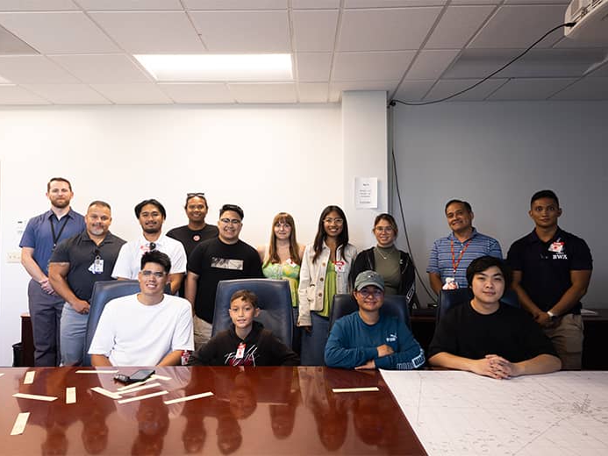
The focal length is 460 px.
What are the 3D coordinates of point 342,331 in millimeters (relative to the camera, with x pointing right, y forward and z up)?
(187, 2208, -499)

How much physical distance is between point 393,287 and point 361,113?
1708mm

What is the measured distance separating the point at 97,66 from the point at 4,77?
91 cm

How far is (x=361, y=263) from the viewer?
3239 mm

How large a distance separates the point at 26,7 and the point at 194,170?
6.83 ft

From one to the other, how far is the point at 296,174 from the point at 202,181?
3.04 ft

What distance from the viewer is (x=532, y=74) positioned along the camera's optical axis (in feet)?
12.3

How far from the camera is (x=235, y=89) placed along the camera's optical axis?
157 inches

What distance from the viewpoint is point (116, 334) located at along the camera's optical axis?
2359mm

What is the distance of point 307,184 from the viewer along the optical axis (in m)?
4.47

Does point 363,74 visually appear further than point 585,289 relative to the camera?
Yes

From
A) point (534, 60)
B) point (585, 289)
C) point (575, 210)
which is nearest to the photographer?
point (585, 289)

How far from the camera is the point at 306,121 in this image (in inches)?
176

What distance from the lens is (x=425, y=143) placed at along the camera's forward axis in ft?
14.6

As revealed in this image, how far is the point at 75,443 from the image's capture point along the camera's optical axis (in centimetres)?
129

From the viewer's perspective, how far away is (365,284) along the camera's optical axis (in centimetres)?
225

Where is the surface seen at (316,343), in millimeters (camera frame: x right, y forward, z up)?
(89, 3298, -833)

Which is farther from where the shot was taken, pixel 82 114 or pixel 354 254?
pixel 82 114

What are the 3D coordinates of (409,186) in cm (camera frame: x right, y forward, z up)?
(103, 447, 41)

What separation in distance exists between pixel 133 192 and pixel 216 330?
253 centimetres

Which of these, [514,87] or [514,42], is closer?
[514,42]

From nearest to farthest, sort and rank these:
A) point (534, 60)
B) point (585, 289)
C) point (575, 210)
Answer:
point (585, 289) < point (534, 60) < point (575, 210)

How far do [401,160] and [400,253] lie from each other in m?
1.44
